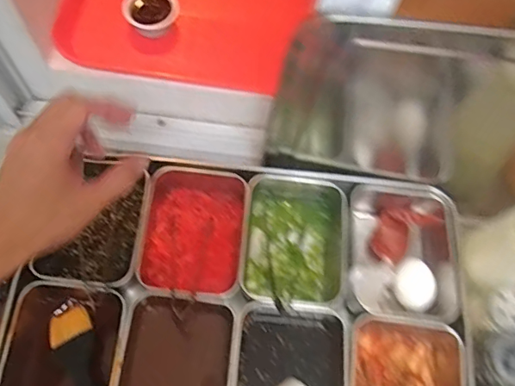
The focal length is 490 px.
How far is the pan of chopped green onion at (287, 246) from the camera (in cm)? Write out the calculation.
Edges: (293, 178), (293, 303)
True size ≈ 13.6 cm
Size in the image = 303 - 178 = 125 px
Distance from the camera = focal length · true size / size in the image = 490 · 13.6 / 125 = 53.3 cm
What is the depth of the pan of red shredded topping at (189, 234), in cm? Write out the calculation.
Edges: (191, 168), (191, 295)
True size ≈ 13.8 cm
Size in the image = 295 - 168 = 127 px
Distance from the camera = focal length · true size / size in the image = 490 · 13.8 / 127 = 53.2 cm
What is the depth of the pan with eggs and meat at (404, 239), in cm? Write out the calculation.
Edges: (399, 186), (399, 314)
True size ≈ 13.9 cm
Size in the image = 314 - 186 = 128 px
Distance from the camera = focal length · true size / size in the image = 490 · 13.9 / 128 = 53.2 cm
